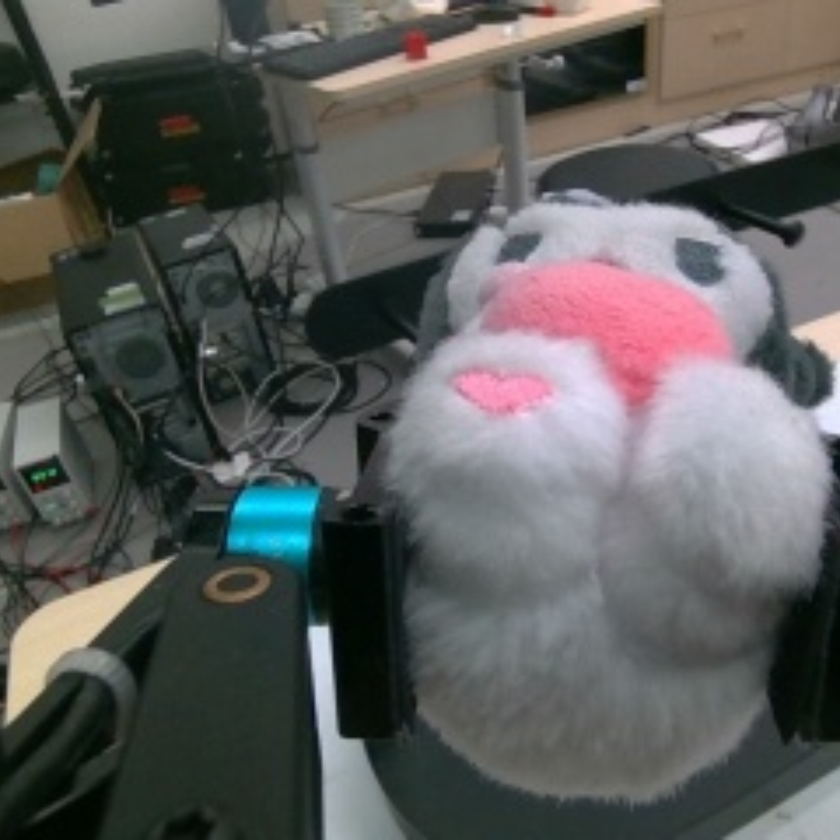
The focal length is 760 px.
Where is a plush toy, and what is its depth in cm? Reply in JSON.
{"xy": [610, 463], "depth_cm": 7.0}
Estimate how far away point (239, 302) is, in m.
1.588
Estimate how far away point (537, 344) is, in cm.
8.0
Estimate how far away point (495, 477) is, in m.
0.070
